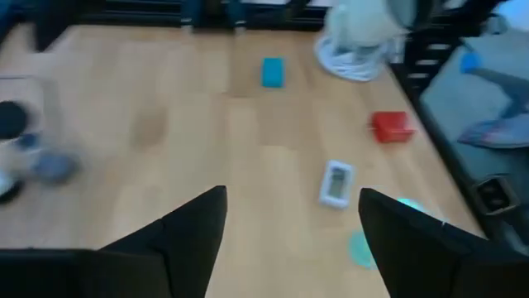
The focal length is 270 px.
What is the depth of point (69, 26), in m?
0.20
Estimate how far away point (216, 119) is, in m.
0.42
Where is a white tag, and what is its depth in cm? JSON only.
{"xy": [336, 182], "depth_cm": 36.2}
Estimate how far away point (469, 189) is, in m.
0.38
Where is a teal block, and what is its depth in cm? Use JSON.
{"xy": [273, 70], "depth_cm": 47.4}
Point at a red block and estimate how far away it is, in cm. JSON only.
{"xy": [391, 127], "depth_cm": 41.4}
